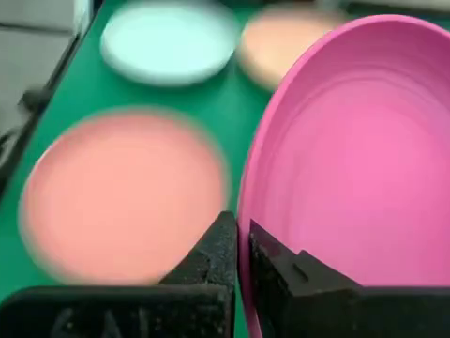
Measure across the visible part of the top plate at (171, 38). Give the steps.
Physical size ≈ 18.6 cm
Edge pixels: (101, 43), (236, 43)
Size in the image = 236 - 101 = 135 px
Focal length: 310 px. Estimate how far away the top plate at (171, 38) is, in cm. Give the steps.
Distance = focal length * physical size / size in the image = 310 * 18.6 / 135 = 42.7 cm
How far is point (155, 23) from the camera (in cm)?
46.0
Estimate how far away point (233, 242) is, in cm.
8.1
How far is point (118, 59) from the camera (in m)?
0.405
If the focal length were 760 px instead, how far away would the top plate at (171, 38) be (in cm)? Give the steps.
Distance = focal length * physical size / size in the image = 760 * 18.6 / 135 = 104.7 cm
